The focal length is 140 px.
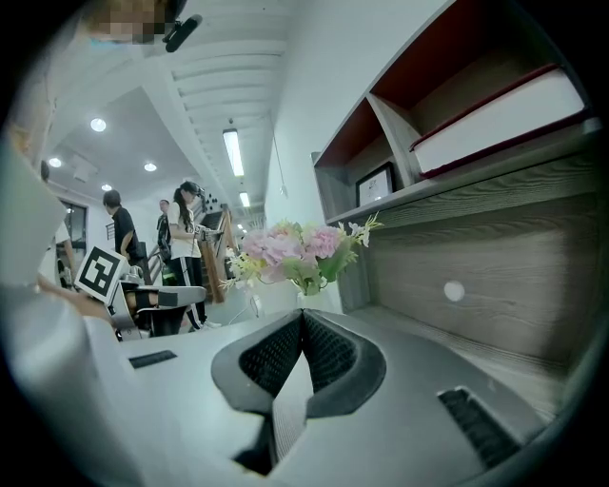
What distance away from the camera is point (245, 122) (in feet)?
5.147

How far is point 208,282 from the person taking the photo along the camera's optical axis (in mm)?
1982

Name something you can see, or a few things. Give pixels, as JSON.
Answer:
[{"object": "flowers", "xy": [289, 245]}]

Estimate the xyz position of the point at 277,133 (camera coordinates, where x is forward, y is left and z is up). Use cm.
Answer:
(136.1, 30.7, 120.7)

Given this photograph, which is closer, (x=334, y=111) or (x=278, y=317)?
(x=278, y=317)

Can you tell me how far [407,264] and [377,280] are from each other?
0.141m

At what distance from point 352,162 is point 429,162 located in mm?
369

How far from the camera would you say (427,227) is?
0.270 metres

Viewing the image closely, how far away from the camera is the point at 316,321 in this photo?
0.302 ft

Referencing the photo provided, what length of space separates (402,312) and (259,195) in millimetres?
4025

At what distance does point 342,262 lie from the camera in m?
0.183

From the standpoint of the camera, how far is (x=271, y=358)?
7.2 cm

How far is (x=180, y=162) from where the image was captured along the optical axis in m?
2.234

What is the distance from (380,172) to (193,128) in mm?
2345

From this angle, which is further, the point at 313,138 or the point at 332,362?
the point at 313,138

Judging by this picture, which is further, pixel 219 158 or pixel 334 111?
pixel 219 158

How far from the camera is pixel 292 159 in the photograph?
109.1cm

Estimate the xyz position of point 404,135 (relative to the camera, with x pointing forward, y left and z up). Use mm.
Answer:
(194, -181, 194)
